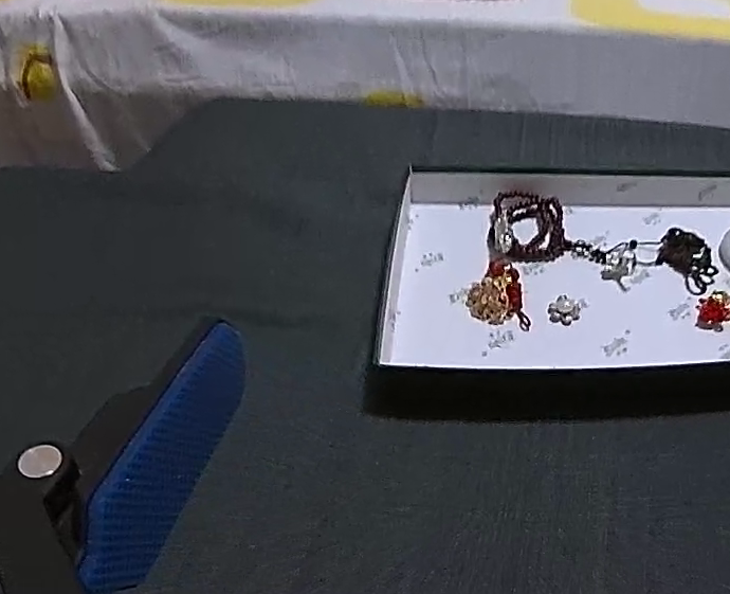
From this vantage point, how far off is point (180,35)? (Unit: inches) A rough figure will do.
Looks like 30 inches.
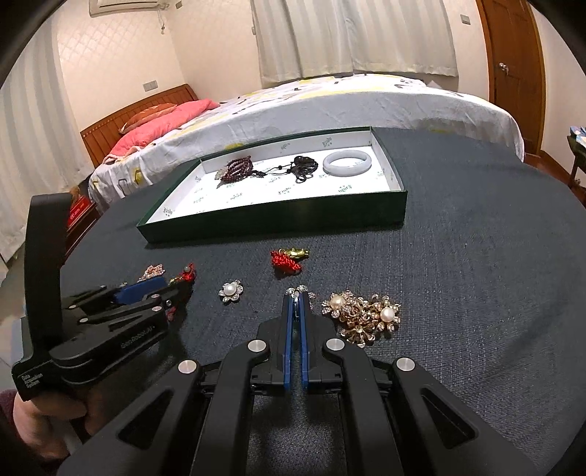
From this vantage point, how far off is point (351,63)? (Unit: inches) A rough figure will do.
Looks like 51 inches.
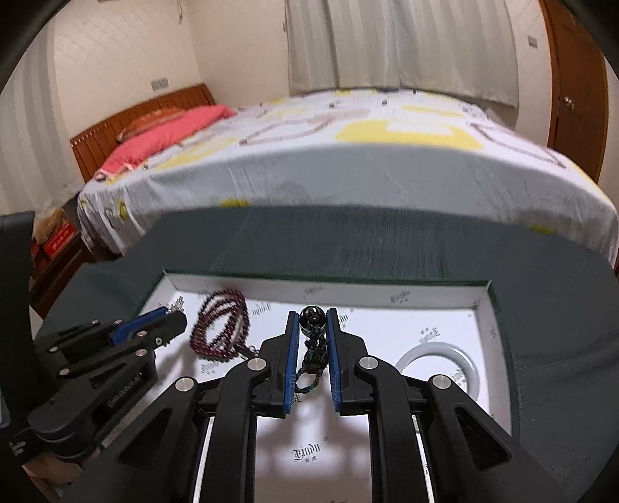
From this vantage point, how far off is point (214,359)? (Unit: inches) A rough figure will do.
Looks like 7 inches.
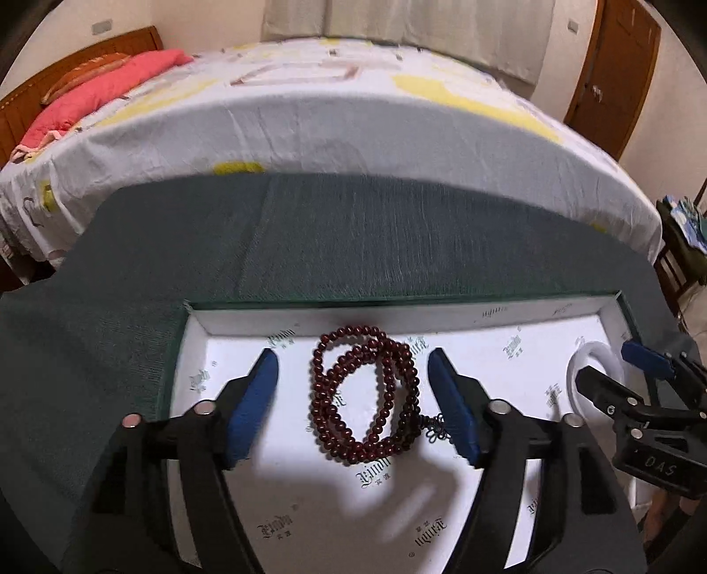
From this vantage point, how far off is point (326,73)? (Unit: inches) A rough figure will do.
Looks like 14 inches.
